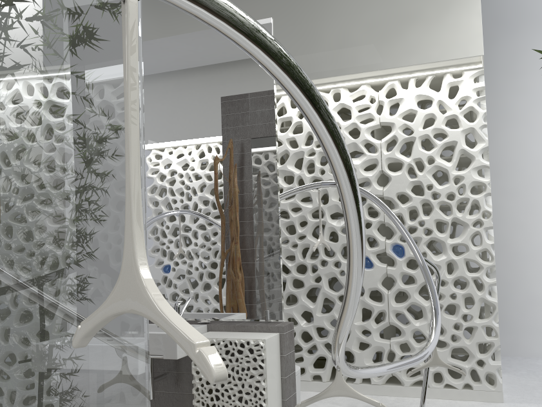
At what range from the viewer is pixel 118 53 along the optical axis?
2.05 meters

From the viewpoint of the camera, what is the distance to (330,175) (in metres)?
5.91

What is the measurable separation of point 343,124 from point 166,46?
2.38 m

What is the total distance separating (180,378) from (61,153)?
2381 mm

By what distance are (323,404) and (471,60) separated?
3.40 metres

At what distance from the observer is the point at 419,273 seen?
5.54 metres

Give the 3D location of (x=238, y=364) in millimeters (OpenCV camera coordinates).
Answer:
(-191, 934, 3308)

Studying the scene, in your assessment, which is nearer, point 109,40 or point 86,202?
point 86,202

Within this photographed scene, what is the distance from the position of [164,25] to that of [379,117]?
2537 millimetres

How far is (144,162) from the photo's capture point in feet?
7.08

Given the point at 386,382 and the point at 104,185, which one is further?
the point at 386,382

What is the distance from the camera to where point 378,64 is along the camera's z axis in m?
5.40

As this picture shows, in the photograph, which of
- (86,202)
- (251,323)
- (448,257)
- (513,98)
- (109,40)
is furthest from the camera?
(513,98)

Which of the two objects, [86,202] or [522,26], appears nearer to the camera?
[86,202]

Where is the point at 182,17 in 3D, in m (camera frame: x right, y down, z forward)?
(-0.95, -2.01, 6.18)

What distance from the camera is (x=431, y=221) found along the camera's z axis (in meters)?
5.53

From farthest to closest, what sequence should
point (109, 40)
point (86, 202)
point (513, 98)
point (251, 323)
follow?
point (513, 98) → point (251, 323) → point (109, 40) → point (86, 202)

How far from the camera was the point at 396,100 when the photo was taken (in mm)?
5745

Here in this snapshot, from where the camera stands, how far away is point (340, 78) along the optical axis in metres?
5.79

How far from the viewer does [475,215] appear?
543cm

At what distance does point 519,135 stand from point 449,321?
10.5 feet

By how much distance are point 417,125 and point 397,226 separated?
1451 mm

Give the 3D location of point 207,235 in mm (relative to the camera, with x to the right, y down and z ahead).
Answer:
(-432, 219, 3865)
